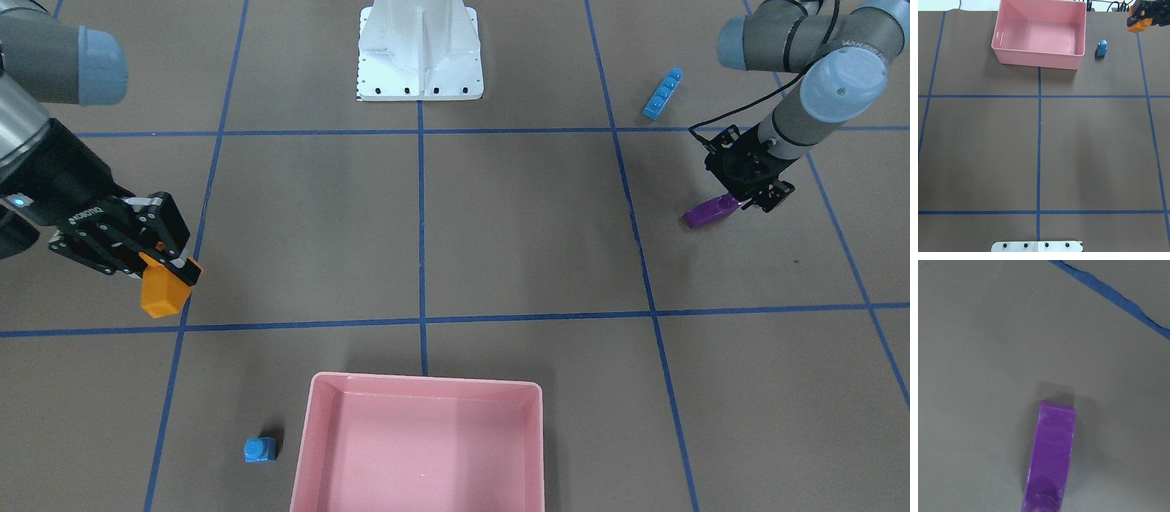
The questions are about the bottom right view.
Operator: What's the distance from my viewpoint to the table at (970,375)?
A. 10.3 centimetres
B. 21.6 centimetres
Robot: B.
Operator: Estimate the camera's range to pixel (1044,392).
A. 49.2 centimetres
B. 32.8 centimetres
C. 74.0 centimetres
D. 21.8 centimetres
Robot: D.
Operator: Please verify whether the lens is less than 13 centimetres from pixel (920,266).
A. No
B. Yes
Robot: A.
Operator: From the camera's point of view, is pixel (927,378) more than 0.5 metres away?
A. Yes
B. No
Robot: B.
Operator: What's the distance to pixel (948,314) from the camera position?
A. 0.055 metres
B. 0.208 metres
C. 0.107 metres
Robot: B.
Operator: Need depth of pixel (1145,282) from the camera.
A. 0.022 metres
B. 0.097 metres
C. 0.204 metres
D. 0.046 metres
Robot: C.
